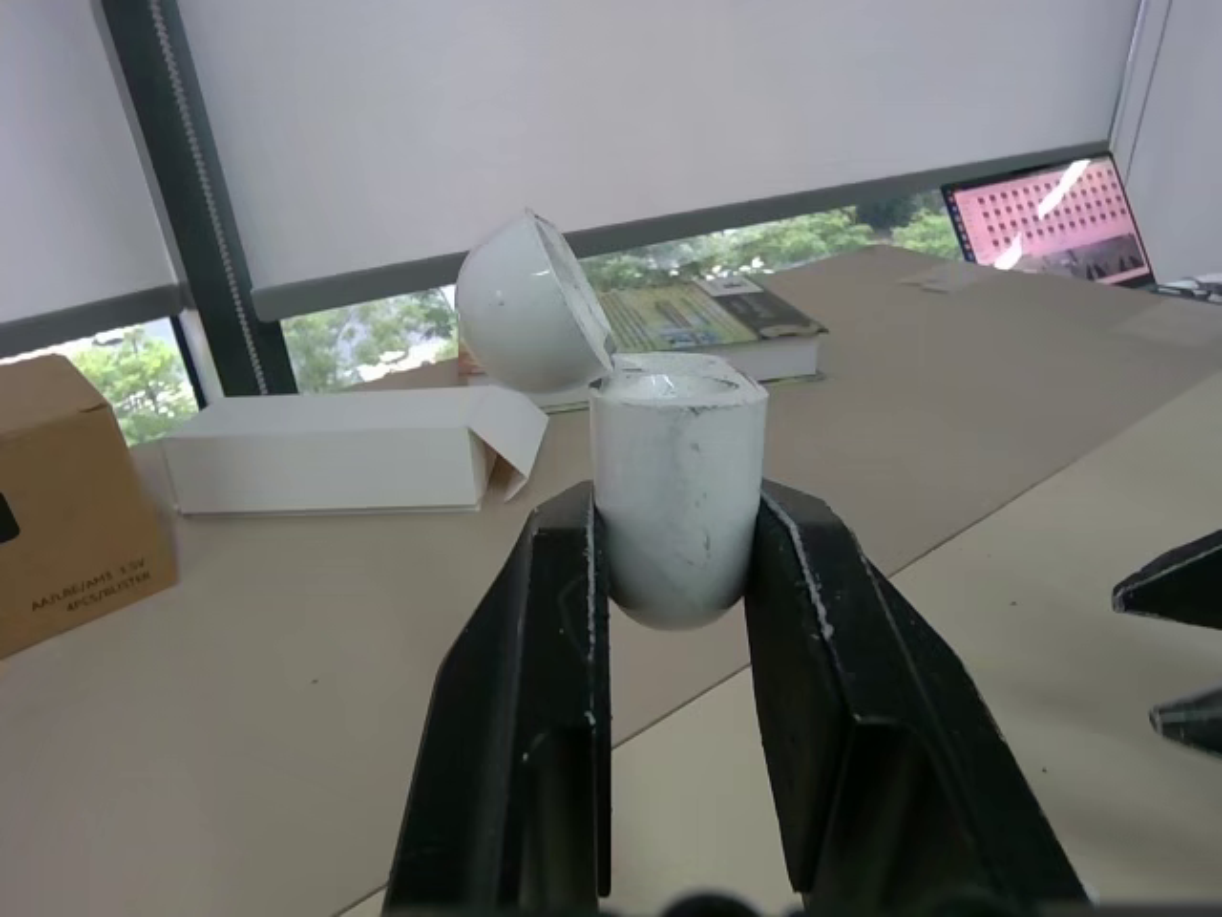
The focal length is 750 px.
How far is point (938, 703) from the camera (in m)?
0.06
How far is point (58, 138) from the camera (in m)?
0.57
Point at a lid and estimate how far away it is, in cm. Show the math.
Location: (531, 319)
Edge pixels: (486, 239), (567, 389)
Size in pixels = √((567 - 486)² + (389 - 239)²) = 170 px
Physical size ≈ 2.1 cm
Depth = focal length × physical size / size in pixels = 750 × 2.1 / 170 = 9.3 cm
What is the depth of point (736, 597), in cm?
8.8
